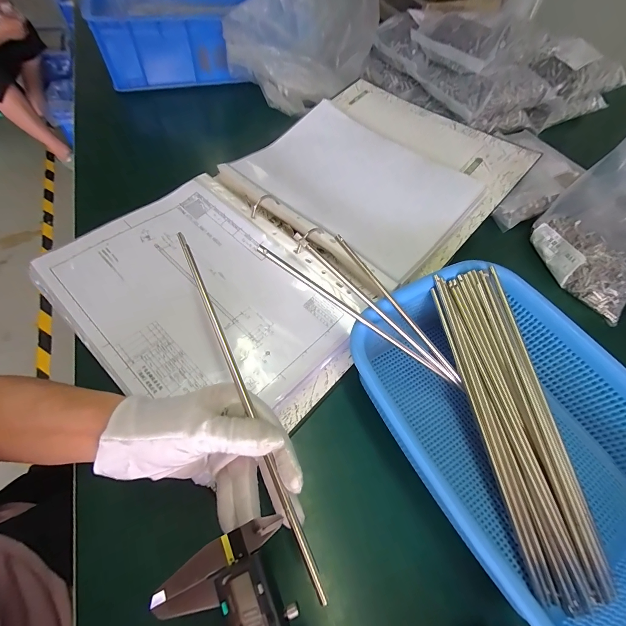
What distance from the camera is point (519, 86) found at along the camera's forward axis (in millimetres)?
521

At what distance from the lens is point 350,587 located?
241 millimetres

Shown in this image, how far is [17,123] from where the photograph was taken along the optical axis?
3.707ft

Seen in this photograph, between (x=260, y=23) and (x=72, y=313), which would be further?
(x=260, y=23)

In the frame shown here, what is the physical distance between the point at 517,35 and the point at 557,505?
657 mm

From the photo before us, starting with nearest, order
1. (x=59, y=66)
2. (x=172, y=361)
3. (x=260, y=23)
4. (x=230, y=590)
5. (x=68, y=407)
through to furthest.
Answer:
(x=230, y=590) < (x=68, y=407) < (x=172, y=361) < (x=260, y=23) < (x=59, y=66)

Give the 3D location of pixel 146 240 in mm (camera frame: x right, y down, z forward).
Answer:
(-196, -86, 368)

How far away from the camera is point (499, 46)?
0.500 meters

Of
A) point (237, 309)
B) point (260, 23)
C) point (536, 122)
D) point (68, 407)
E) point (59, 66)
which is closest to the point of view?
point (68, 407)

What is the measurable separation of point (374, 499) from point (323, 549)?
0.191ft

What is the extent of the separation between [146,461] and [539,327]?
0.371 meters

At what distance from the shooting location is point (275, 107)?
57.4 cm

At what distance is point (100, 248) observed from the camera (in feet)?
1.141

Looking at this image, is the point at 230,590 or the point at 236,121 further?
the point at 236,121

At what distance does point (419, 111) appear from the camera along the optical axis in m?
0.534

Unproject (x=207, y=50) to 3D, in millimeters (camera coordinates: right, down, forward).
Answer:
(-194, -480, 571)

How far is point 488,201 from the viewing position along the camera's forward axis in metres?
0.437

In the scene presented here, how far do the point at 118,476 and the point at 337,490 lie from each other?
0.174 m

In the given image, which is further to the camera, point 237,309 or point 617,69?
point 617,69

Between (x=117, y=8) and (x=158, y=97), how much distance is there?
0.694 ft

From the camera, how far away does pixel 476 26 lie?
1.674 feet

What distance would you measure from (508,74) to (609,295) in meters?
0.399

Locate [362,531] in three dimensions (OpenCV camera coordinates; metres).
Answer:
(0.041, 0.184, 0.263)
